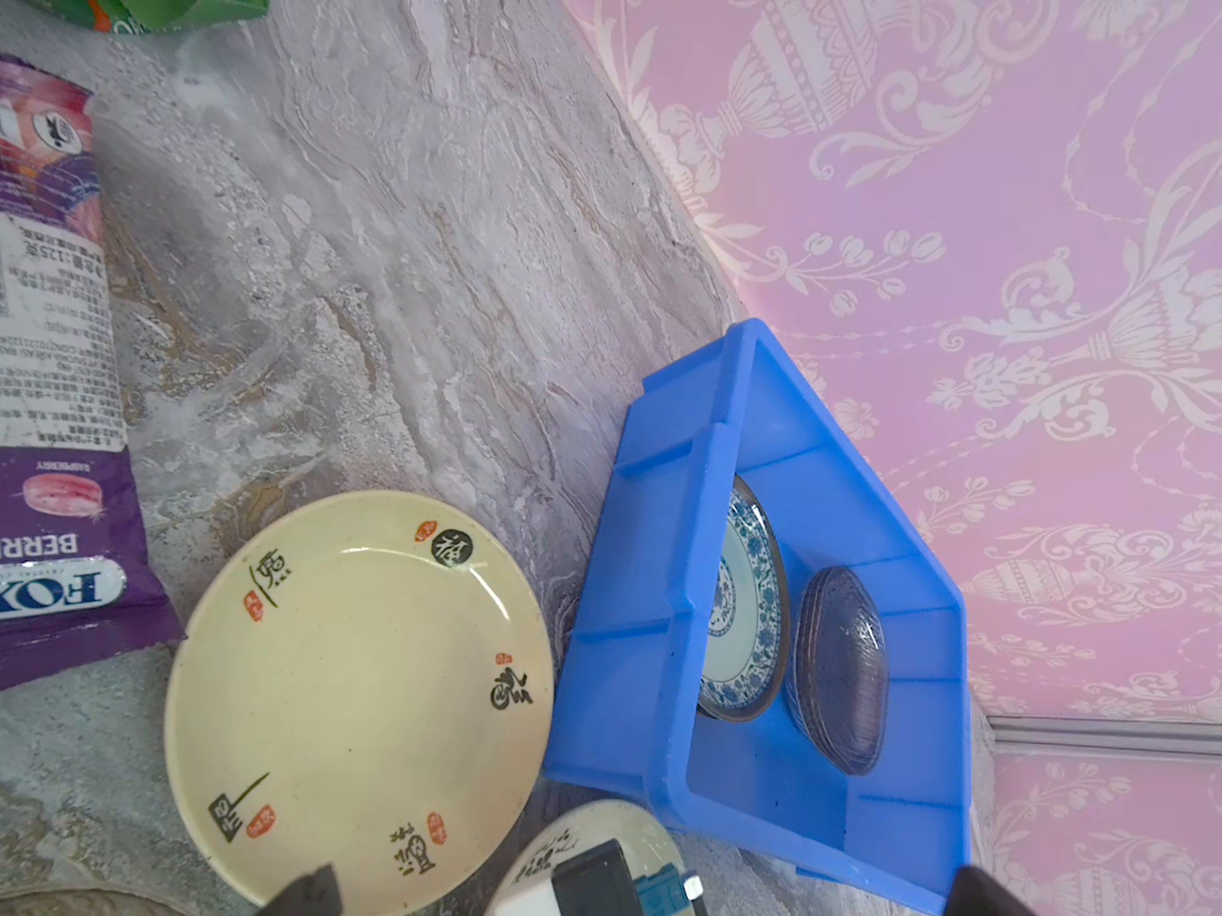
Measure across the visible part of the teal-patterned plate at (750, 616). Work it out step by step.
Real size ≈ 13.5 cm
Edges: (737, 721), (767, 519)
Size in pixels = sqrt((767 - 737)^2 + (721 - 519)^2) = 204 px
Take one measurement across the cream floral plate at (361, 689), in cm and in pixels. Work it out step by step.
Real size ≈ 14.9 cm
Edges: (177, 656), (544, 753)
Size in pixels = sqrt((544 - 177)^2 + (753 - 656)^2) = 380 px
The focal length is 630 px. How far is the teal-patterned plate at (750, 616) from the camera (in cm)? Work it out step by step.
Depth = focal length * real size / size in pixels = 630 * 13.5 / 204 = 41.7 cm
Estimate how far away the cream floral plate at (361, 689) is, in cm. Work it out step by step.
Depth = focal length * real size / size in pixels = 630 * 14.9 / 380 = 24.7 cm
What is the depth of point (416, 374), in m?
0.289
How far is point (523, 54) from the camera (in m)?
0.373
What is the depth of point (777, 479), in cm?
43.9
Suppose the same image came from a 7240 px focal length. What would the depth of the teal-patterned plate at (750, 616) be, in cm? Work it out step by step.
Depth = focal length * real size / size in pixels = 7240 * 13.5 / 204 = 479.1 cm
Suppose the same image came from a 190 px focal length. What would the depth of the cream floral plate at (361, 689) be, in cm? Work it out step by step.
Depth = focal length * real size / size in pixels = 190 * 14.9 / 380 = 7.5 cm
